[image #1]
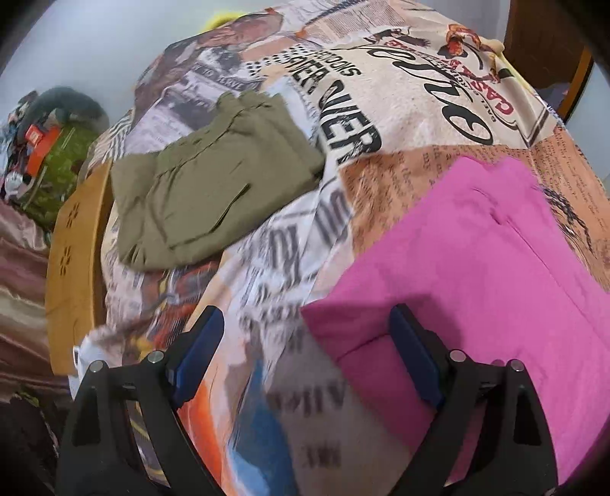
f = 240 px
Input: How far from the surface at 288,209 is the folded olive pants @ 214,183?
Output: 3.8 in
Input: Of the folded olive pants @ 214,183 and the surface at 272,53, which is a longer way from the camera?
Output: The surface at 272,53
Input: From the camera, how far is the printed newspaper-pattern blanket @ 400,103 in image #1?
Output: 6.9 in
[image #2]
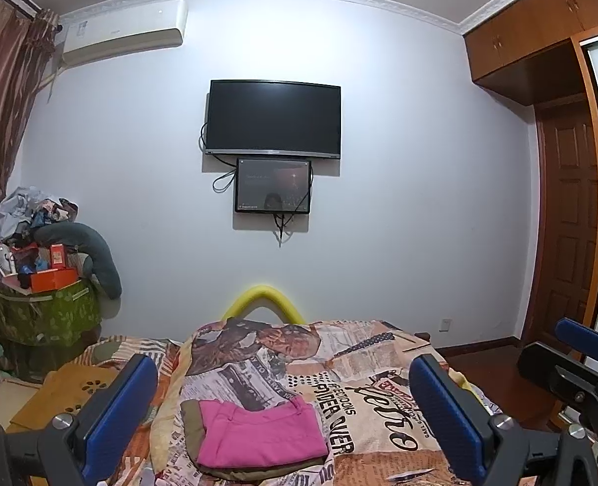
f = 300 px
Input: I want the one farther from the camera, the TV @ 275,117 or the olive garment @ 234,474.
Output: The TV
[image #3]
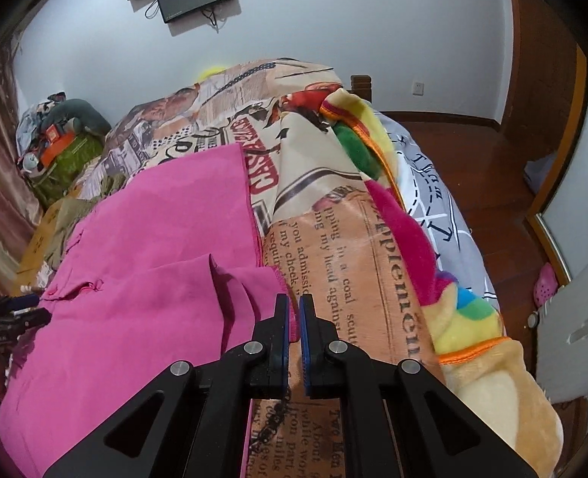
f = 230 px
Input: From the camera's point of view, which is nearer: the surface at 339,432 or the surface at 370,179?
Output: The surface at 339,432
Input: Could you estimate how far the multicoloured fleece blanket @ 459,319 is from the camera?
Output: 5.4 in
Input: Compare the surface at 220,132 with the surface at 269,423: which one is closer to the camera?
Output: The surface at 269,423
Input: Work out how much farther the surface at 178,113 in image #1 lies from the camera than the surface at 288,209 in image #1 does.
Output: 5.4 in
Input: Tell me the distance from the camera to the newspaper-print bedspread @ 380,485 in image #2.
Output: 15.1 in
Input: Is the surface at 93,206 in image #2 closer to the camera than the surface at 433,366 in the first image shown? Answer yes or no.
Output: No
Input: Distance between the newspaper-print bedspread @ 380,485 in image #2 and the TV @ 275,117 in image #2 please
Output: 64.5 in
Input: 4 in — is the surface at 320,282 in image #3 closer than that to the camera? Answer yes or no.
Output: No
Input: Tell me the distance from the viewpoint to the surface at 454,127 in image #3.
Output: 52.0 in
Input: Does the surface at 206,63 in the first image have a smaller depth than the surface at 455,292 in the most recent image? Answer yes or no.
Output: No
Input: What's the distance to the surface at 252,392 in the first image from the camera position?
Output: 5.1 in
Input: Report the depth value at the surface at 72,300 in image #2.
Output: 48.1 in
